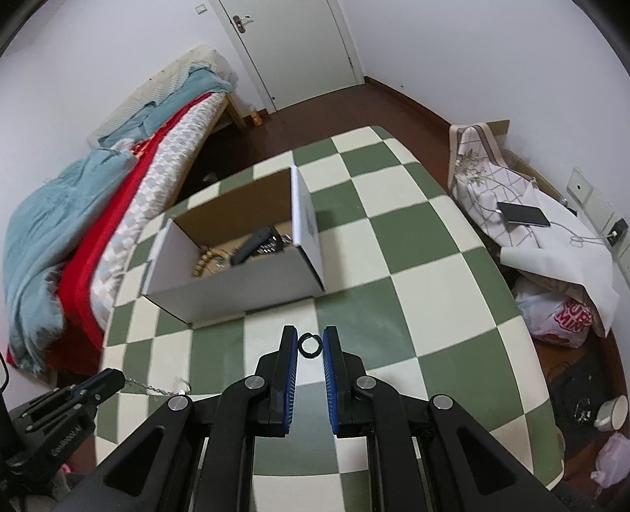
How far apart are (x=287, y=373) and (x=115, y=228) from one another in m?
0.683

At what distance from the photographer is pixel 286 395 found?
74mm

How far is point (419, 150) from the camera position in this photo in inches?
42.11

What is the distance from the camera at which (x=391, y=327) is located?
7.80 inches

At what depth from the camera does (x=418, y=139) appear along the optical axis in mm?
1127

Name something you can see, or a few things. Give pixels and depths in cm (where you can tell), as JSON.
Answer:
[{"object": "checkered table", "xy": [413, 246], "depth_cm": 23.9}, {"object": "white plastic shopping bag", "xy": [555, 317]}]

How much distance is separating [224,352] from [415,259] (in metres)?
0.213

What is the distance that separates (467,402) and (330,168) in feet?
1.124

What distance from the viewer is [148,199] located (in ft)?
1.995

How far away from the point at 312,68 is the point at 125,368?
237.9cm

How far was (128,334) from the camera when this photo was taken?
0.973 ft

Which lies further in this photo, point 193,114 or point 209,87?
point 209,87

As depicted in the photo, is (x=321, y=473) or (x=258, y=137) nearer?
(x=321, y=473)

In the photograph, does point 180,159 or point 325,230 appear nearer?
point 325,230

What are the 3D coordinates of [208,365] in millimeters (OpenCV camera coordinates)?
(-111, 114, 227)

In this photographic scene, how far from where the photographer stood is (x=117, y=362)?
0.884ft

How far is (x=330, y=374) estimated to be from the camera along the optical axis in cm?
8.7

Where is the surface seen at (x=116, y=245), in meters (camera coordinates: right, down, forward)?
(-0.484, -0.034, 0.471)
